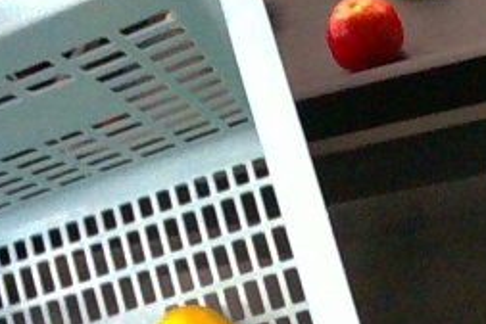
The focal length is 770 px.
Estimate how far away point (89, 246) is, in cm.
52.3
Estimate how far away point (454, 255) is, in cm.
68.2
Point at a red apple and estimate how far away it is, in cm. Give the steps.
Location: (364, 29)
Edges: (326, 43), (399, 18)
Size in pixels = sqrt((399 - 326)**2 + (43 - 18)**2) = 77 px
True size ~ 9.3 cm
Depth = focal length * true size / size in pixels = 770 * 9.3 / 77 = 93.0 cm
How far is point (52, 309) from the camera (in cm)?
53.4
